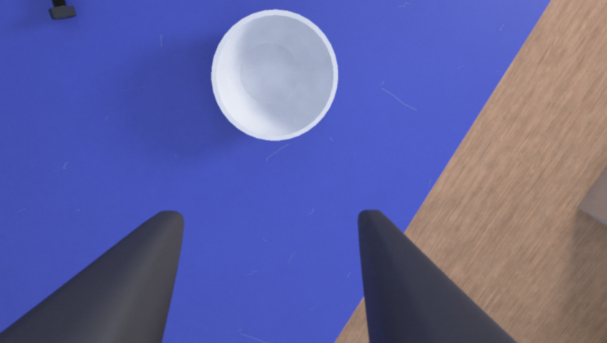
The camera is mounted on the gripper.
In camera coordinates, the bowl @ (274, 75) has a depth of 11 inches.
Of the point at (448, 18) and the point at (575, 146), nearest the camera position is the point at (448, 18).
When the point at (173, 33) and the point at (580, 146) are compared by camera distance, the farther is the point at (580, 146).
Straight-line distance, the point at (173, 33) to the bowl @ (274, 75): 3 inches.
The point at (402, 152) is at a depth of 13 inches.
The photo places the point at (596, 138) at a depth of 62 inches.
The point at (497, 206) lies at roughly 62 inches from the camera.
